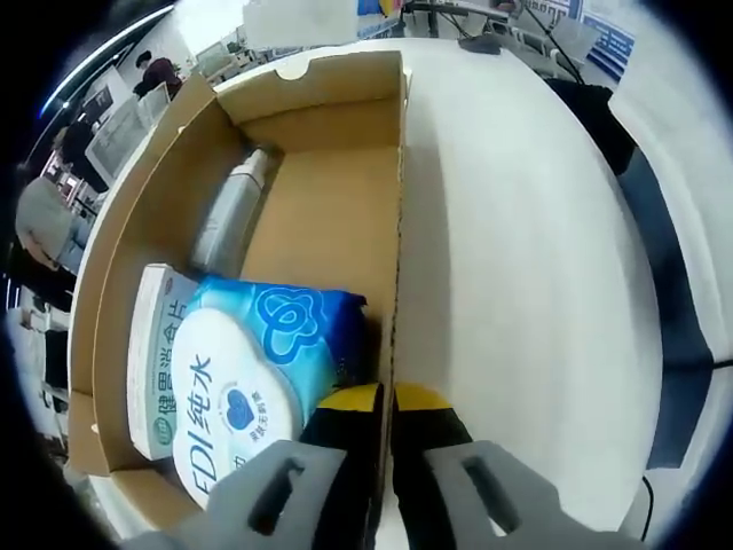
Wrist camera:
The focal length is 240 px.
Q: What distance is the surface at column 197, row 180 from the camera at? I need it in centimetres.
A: 13.0 centimetres
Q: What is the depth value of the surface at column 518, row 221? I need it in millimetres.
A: 151 millimetres
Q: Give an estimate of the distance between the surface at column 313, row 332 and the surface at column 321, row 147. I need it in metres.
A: 0.173 metres
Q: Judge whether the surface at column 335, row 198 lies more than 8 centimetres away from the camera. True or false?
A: true
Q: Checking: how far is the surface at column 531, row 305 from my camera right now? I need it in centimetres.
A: 12.9 centimetres
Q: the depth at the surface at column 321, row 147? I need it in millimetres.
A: 188 millimetres
